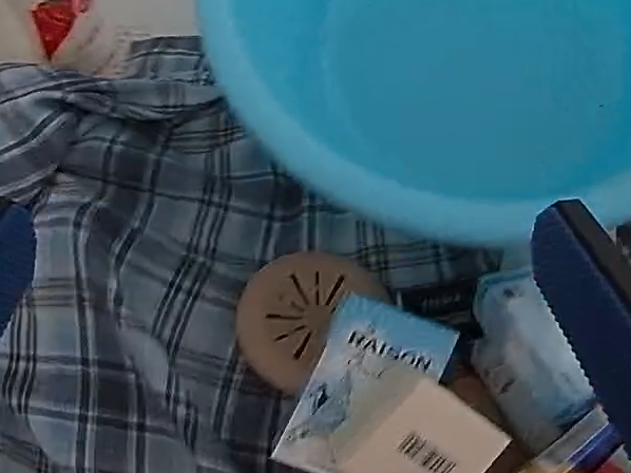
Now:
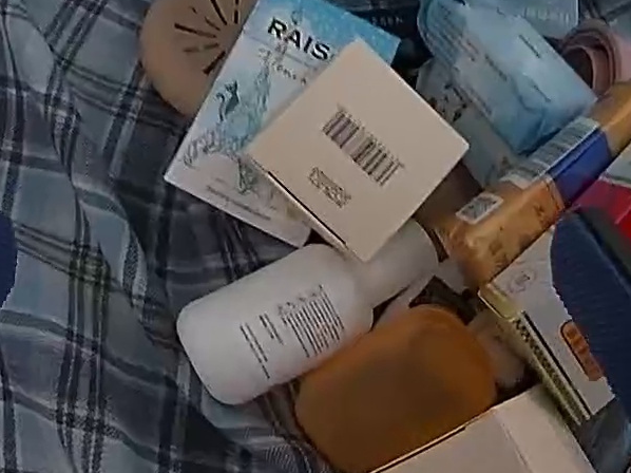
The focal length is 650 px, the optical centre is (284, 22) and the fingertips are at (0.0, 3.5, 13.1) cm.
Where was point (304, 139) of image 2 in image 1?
[384, 453]
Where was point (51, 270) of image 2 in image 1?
out of view
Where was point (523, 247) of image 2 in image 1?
out of view
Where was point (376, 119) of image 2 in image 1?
[438, 436]
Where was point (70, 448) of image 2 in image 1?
out of view
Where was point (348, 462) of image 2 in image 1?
out of view
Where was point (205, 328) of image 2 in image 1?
out of view
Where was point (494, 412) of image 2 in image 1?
out of view
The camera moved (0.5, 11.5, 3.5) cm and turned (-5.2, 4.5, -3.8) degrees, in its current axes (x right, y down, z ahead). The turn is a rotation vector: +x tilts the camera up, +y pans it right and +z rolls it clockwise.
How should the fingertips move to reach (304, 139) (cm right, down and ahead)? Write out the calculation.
Same point in image 1: (384, 453)
Lens distortion: too large to triangulate
Estimated depth ≈ 19.0 cm
Right of the camera = (x − centre x) × depth / focal length = (304 − 284) × 19.0 / 650 = 0.6 cm
Down from the camera = (y − centre y) × depth / focal length = (139 − 22) × 19.0 / 650 = 3.4 cm
Offset = (right, down, depth) − fingertips = (0.6, 3.4, 19.0) − (0.0, 3.5, 13.1) = (0.6, -0.1, 5.9) cm
Would closing now pinch that exact spot? no
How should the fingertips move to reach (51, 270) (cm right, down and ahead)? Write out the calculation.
Same point in image 1: out of view, so can't triangulate
Estimated depth ≈ 21.8 cm
Right of the camera ≈ -8.7 cm
Down from the camera ≈ 9.2 cm
Offset = (right, down, depth) − fingertips = (-8.7, 9.2, 21.8) − (0.0, 3.5, 13.1) = (-8.7, 5.7, 8.7) cm
Would closing now pinch that exact spot? no
